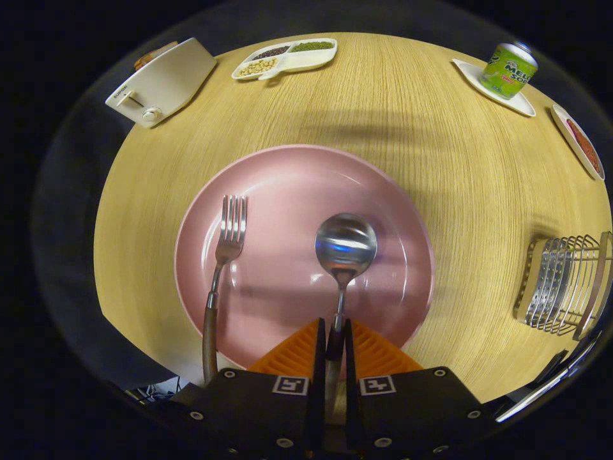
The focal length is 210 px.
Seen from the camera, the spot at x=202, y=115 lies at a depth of 9.1 inches.
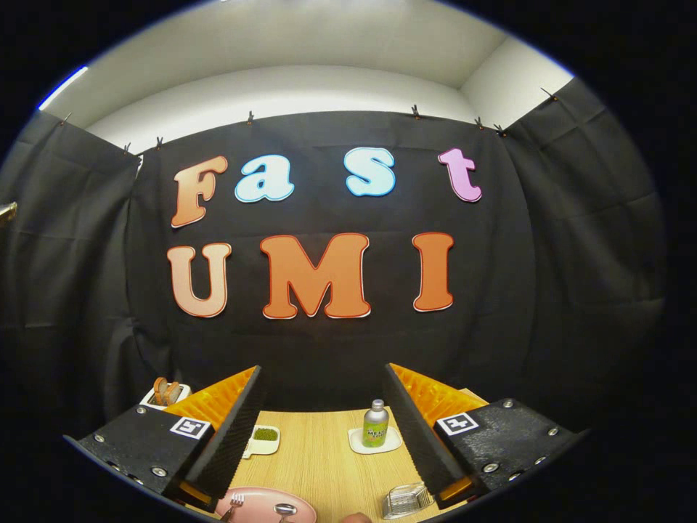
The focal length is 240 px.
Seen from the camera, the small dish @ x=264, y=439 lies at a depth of 17.9 inches.
